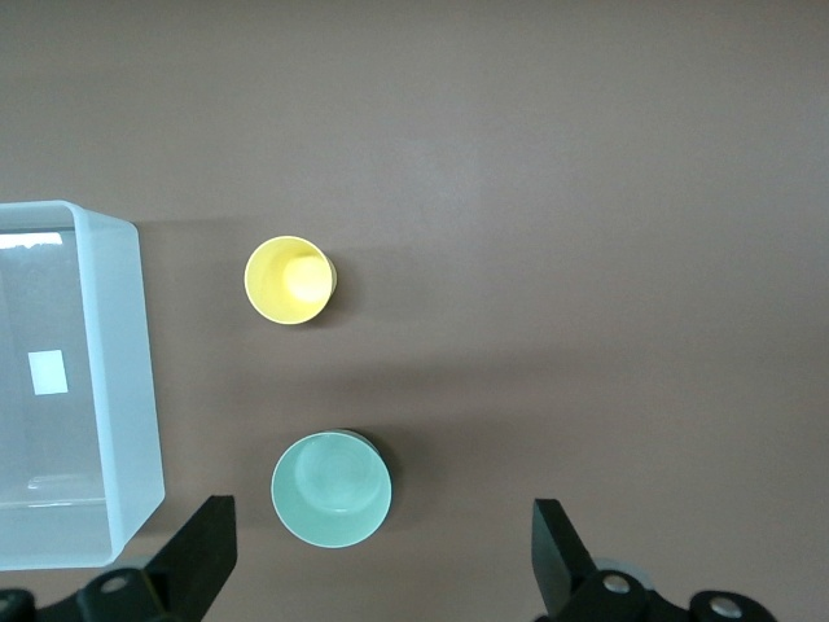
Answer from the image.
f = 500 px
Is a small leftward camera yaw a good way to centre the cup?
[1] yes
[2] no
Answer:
1
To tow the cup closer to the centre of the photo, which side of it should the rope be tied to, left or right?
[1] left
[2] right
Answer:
2
